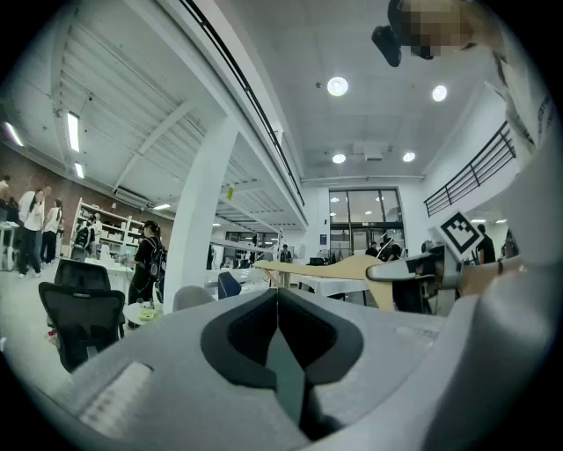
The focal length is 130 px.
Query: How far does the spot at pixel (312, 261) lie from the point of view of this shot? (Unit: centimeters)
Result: Approximately 268.3 centimeters.
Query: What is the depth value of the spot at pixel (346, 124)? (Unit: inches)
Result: Approximately 142.2 inches.
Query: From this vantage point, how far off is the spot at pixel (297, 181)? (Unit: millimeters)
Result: Approximately 5486 millimeters.
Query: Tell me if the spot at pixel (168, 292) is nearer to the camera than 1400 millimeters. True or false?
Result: True.
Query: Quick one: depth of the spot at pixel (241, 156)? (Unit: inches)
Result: Approximately 68.1 inches.
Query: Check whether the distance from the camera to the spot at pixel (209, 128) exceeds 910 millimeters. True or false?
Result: True.
